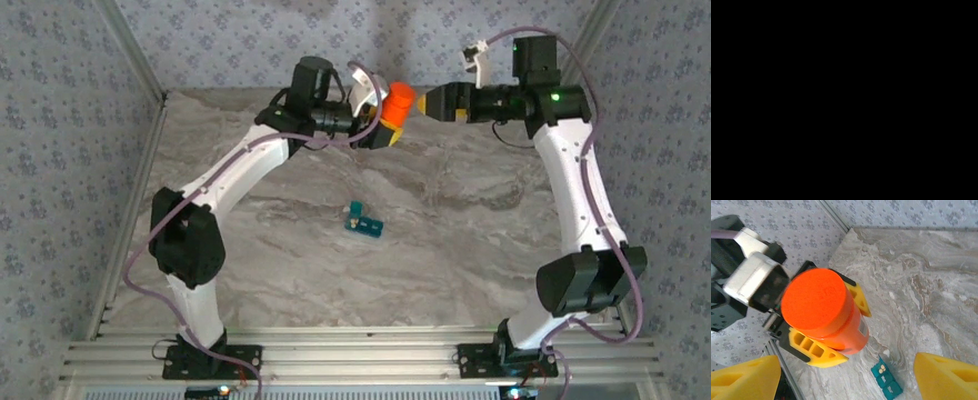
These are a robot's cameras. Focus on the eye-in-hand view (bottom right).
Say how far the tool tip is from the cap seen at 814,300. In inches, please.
1.8 inches

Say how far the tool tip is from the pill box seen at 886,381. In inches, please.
14.0 inches

